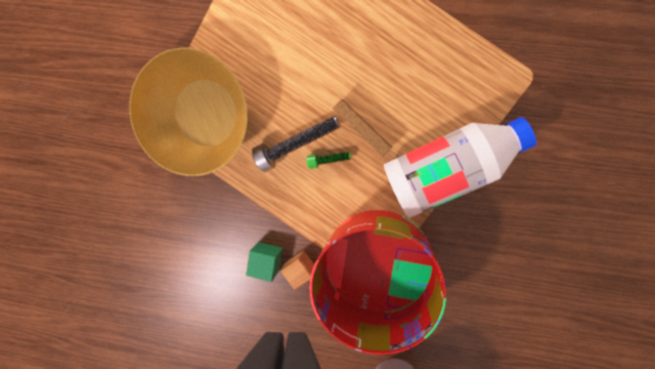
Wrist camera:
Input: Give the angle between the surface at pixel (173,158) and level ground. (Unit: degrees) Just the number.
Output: 59
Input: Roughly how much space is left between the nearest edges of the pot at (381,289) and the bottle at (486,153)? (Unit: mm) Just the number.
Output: 7
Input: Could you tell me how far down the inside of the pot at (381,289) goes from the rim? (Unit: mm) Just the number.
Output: 74
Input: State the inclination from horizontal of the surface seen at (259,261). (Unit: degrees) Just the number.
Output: 0
